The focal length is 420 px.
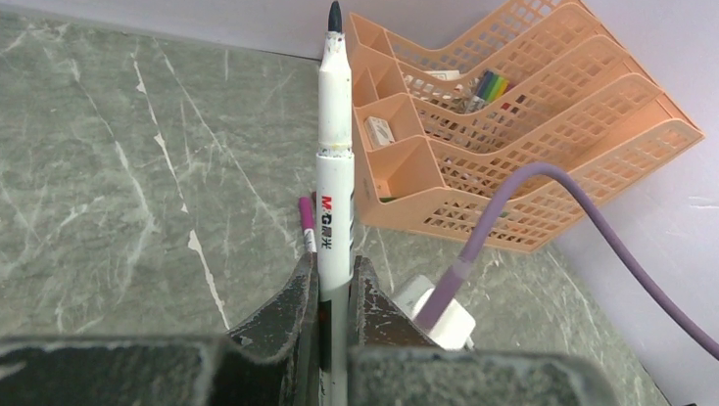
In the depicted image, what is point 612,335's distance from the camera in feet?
2.15

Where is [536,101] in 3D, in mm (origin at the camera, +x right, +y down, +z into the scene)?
(260, -149, 622)

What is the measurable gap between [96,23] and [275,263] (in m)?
0.34

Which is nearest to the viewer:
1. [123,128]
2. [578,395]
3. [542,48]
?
[578,395]

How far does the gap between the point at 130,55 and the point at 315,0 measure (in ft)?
0.87

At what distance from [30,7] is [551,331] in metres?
0.73

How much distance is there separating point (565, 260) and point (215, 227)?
0.59 meters

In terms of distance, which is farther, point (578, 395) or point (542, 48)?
point (542, 48)

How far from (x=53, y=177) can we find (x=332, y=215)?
1.105ft

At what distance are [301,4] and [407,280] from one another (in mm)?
410

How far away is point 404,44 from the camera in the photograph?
68.2 cm

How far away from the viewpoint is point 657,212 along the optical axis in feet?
2.19

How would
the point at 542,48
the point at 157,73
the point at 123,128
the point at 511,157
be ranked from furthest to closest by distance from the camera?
the point at 542,48
the point at 511,157
the point at 157,73
the point at 123,128

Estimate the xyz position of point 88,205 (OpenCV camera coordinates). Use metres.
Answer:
(-0.221, 0.002, 0.343)

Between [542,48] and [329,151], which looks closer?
[329,151]

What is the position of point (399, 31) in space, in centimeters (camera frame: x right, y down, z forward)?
(6.8, -29.3, 73.0)

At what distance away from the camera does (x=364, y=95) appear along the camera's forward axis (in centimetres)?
60.4

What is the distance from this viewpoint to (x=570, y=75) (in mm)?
595

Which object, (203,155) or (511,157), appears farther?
(511,157)

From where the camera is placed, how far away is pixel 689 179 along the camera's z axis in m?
0.63

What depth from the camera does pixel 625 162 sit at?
1.660 ft

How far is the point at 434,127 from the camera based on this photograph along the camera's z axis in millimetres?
635

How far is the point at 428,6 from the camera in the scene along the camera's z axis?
70.8 centimetres
